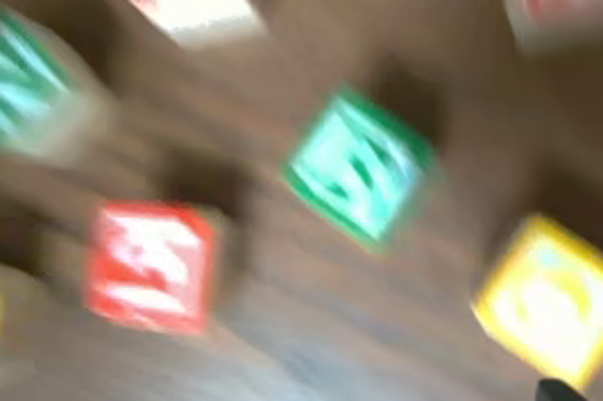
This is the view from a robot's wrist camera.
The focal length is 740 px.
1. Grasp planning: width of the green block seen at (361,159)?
3.1 cm.
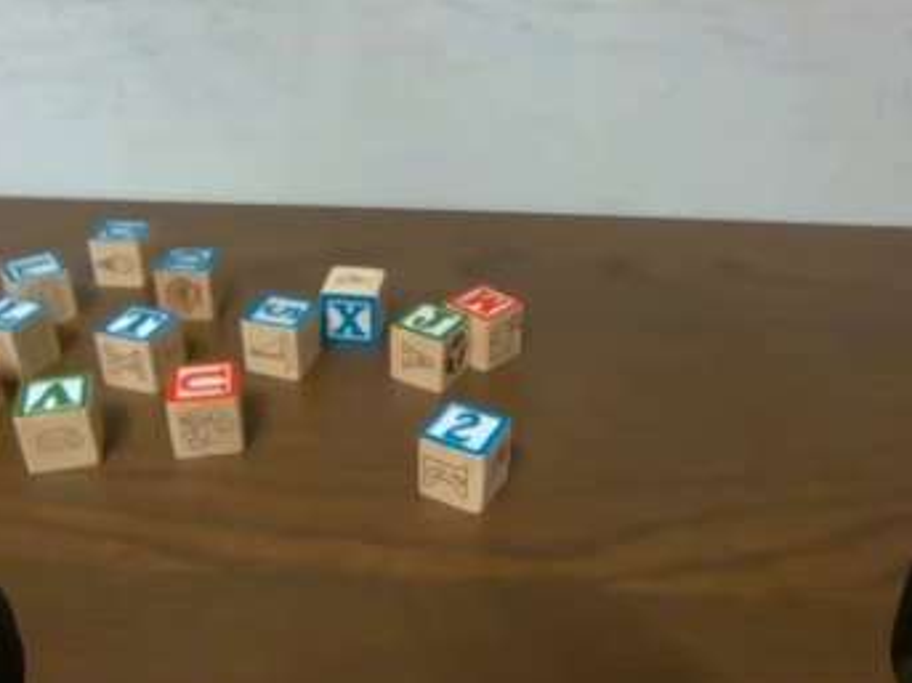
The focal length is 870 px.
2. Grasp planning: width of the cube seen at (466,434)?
3.6 cm.
